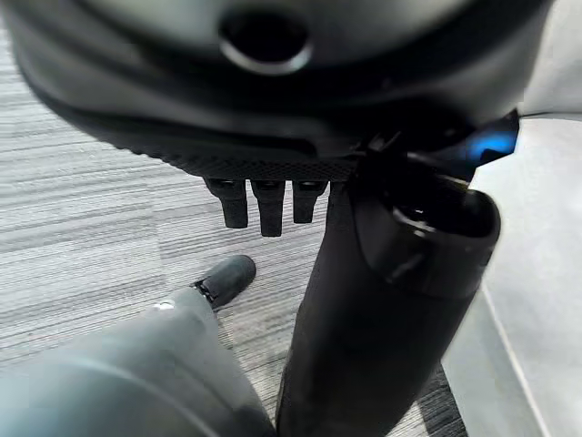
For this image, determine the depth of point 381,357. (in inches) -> 2.8 inches
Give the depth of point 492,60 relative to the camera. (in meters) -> 0.050 meters
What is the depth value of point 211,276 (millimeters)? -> 505 millimeters
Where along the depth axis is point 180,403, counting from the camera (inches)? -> 6.4 inches
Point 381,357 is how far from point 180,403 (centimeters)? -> 14.6 centimeters
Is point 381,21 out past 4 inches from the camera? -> No
